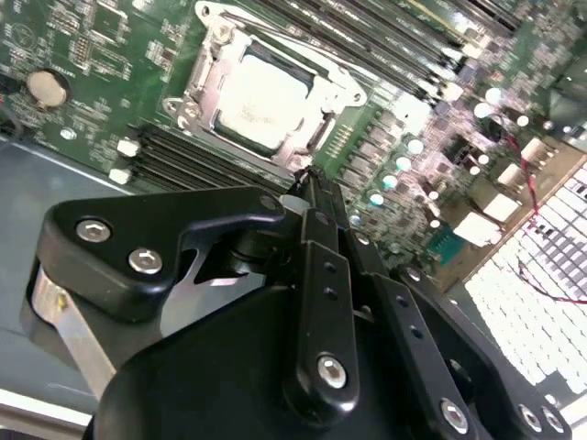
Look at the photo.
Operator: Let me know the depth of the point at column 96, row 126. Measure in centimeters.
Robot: 22.4 cm.
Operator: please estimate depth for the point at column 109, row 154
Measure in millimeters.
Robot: 233 mm.
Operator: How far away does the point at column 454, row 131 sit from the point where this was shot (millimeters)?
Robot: 222 mm.
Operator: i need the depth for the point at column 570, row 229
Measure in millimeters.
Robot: 184 mm.
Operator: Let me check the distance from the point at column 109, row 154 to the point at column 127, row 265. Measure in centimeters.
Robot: 19.3 cm.
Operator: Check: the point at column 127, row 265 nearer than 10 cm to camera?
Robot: Yes.
